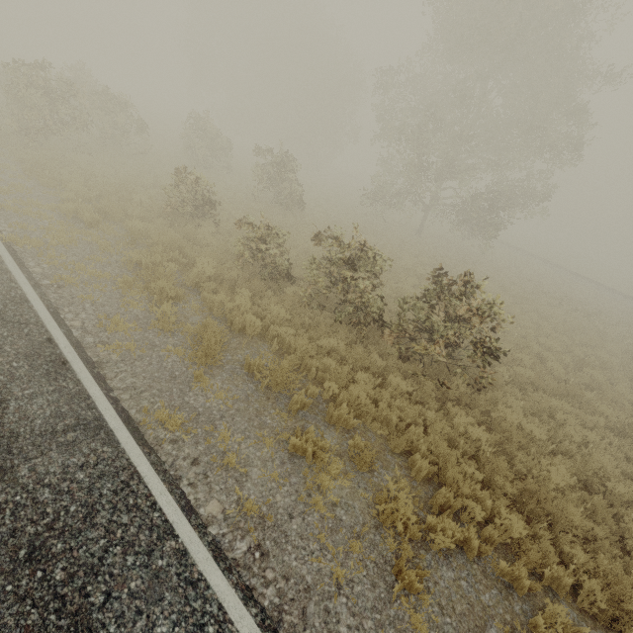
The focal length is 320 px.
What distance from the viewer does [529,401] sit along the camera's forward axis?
9266 millimetres

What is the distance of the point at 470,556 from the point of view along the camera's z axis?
4.79 m

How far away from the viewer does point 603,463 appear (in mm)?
7375

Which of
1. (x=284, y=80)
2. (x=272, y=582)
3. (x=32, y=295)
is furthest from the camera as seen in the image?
(x=284, y=80)

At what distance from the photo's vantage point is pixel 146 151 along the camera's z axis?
69.5 ft

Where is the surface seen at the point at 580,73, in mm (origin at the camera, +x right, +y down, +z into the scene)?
(15446, -14229, 18547)

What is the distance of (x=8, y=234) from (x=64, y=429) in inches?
276

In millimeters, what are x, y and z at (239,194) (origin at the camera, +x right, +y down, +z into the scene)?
(-4673, -7447, 19297)

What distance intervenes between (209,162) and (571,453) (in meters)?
23.9

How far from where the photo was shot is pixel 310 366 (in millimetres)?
7395

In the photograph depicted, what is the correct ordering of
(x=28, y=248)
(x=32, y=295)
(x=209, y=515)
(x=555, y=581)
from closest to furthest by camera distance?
(x=209, y=515), (x=555, y=581), (x=32, y=295), (x=28, y=248)

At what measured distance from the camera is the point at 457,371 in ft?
27.4

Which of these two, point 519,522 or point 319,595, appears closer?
point 319,595

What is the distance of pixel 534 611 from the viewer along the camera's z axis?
14.6 ft

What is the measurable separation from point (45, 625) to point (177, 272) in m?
7.95

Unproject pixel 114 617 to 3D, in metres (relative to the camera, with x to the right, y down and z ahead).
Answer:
(-1.93, 2.88, 3.03)

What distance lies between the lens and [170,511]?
3.96 meters

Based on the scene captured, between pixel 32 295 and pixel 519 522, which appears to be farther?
pixel 32 295

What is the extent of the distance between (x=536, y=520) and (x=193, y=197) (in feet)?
44.3

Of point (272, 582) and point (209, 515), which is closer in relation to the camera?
point (272, 582)

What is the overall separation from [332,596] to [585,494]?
5.81 m
